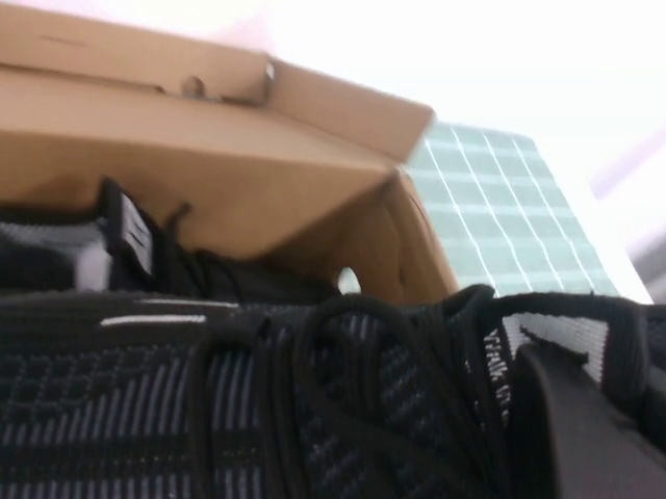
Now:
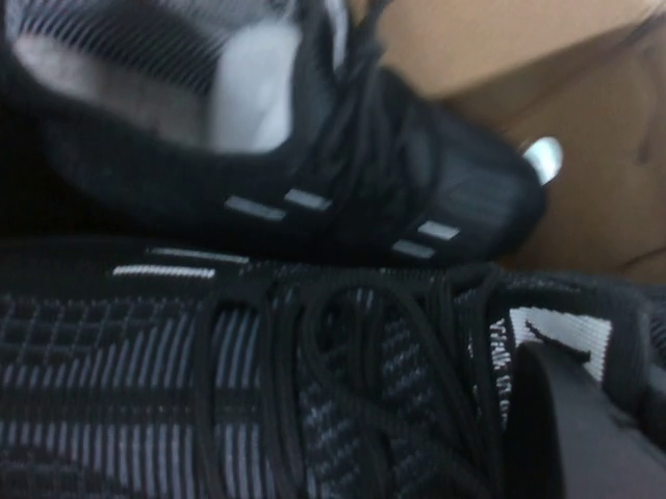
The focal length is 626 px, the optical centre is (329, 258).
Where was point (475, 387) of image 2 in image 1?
moved
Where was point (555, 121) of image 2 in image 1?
[350, 253]
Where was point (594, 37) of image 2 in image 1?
[353, 199]
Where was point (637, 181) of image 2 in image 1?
[403, 293]
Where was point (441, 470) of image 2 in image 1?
moved
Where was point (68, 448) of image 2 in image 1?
out of view
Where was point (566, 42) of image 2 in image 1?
[335, 205]
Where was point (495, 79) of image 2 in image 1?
[297, 235]
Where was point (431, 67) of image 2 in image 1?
[245, 236]
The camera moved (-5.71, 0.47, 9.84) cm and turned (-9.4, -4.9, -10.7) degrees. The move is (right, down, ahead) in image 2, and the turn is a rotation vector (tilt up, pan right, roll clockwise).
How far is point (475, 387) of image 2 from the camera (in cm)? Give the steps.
Match in image 1: it moved, so can't triangulate
Estimated depth ≈ 12.0 cm
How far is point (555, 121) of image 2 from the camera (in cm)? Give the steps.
Match in image 1: (350, 253)
Lens distortion: small
Without the rotation = (350, 253) rotated by (9.4, 4.9, 10.7) degrees = (415, 159)
Parallax in x = 415 − 555 = -140 px
Pixels from centre = 415 − 329 = 86 px
Depth = (focal length × move right − pixels from centre × move ahead) / parallax = (626 × (-5.71) − 86 × 9.84) / (-140) = (-3574.46 − 846.24) / (-140) = -4420.7 / (-140) = 31.6 cm
